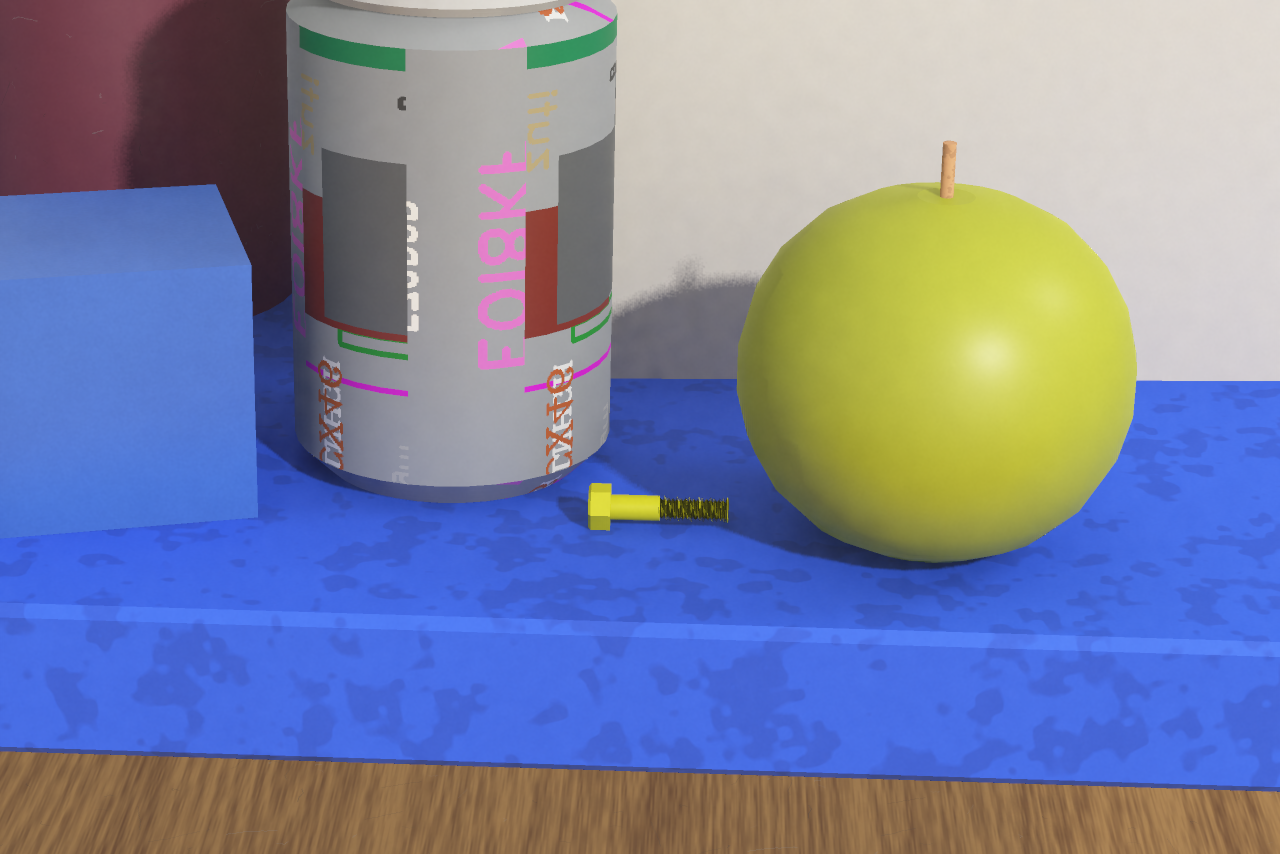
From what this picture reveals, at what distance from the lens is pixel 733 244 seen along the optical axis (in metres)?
0.65

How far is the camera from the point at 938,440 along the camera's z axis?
0.53 metres

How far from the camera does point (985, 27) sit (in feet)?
2.07

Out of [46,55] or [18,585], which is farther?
[46,55]

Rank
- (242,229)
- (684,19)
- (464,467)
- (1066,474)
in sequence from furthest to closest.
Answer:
(242,229) → (684,19) → (464,467) → (1066,474)

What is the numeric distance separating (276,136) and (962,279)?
0.21 m

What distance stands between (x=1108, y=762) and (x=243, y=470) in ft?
0.56

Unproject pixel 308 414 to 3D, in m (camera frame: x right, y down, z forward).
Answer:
(-0.065, -0.002, 0.596)

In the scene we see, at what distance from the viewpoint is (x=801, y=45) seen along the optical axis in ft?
2.07

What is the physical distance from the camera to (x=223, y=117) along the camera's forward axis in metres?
0.67

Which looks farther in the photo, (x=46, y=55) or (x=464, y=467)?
(x=46, y=55)

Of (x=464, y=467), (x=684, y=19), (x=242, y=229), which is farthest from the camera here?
(x=242, y=229)

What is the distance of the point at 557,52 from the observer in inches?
22.07

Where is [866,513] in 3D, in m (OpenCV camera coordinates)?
(0.041, 0.015, 0.546)

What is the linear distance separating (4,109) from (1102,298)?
25.3 centimetres

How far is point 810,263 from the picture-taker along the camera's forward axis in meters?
0.55

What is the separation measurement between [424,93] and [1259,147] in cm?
19.2

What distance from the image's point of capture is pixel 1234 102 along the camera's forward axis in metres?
0.64

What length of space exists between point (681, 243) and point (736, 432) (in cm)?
4.5

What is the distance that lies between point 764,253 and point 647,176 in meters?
0.03

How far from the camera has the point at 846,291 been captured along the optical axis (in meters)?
0.54

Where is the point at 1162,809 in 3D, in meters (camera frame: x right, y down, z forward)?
(0.379, 0.277, 2.210)
